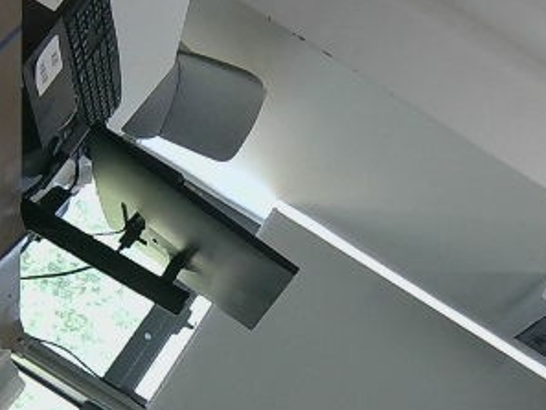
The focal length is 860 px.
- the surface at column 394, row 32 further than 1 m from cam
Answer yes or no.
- yes
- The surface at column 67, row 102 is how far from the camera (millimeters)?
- 1160 mm
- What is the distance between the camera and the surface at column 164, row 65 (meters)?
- 1.778 m
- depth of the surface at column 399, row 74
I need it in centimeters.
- 243.5 cm
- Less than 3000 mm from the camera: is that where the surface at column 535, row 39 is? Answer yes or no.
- yes
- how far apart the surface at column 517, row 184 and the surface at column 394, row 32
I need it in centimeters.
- 55.0 cm
